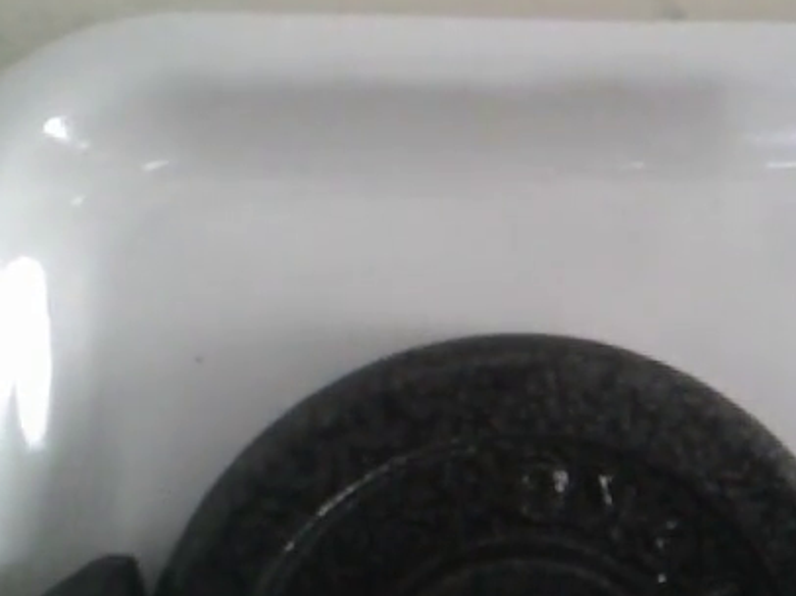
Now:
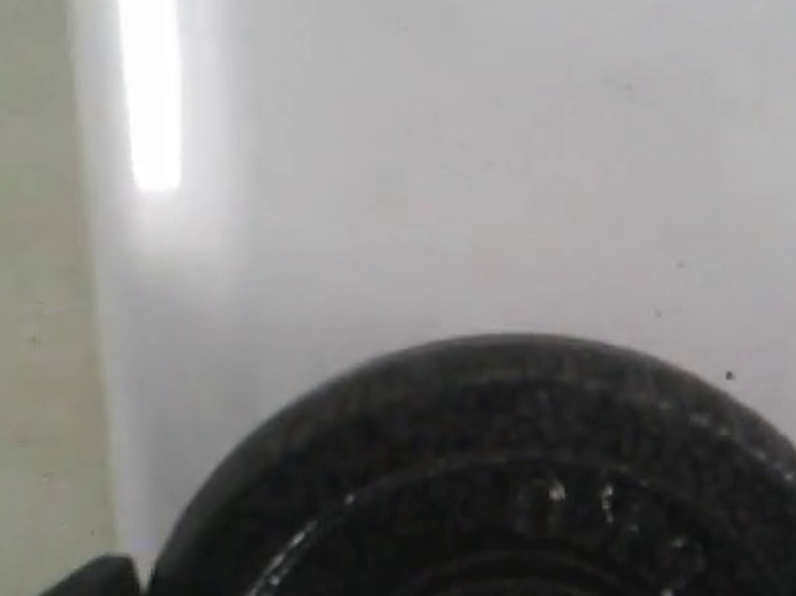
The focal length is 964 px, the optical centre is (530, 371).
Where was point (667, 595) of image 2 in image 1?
moved
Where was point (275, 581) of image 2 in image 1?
moved
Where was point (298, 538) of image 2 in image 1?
moved
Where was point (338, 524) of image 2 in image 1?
moved
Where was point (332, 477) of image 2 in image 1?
moved
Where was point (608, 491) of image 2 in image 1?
moved
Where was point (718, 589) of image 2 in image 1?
moved
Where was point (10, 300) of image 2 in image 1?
out of view
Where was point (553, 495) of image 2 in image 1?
moved
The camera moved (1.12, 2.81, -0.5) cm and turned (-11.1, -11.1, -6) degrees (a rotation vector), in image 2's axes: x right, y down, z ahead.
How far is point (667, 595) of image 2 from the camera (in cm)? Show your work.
In image 1: it moved, so can't triangulate
Depth ≈ 9.4 cm
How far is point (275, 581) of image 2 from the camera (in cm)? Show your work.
In image 1: it moved, so can't triangulate
Depth ≈ 9.3 cm
